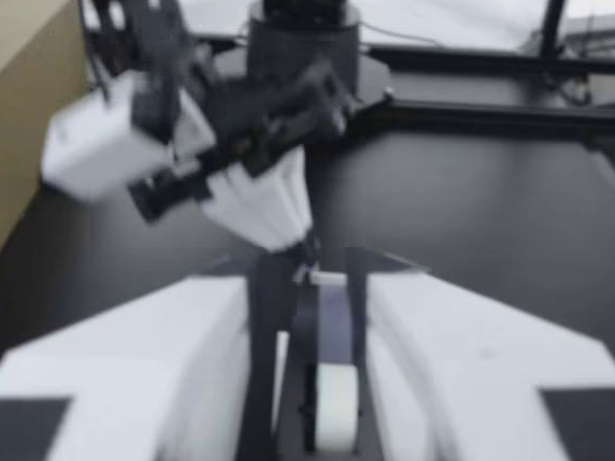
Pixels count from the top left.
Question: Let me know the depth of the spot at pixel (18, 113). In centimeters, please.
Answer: 54

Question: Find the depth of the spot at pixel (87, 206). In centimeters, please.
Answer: 58

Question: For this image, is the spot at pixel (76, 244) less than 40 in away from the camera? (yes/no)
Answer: yes

